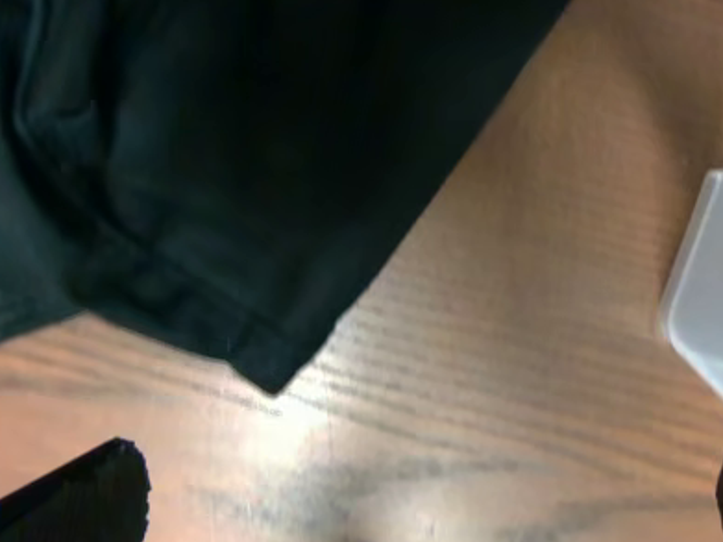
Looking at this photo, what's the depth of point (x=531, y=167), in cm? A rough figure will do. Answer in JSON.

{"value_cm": 21}

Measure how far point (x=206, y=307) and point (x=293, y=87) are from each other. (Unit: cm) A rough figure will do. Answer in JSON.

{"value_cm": 7}

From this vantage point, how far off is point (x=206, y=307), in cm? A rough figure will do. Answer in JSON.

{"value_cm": 18}

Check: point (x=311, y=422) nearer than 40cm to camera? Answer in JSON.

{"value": true}

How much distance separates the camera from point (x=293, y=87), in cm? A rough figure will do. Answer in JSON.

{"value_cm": 16}

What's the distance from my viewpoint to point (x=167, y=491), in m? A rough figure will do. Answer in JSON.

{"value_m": 0.23}

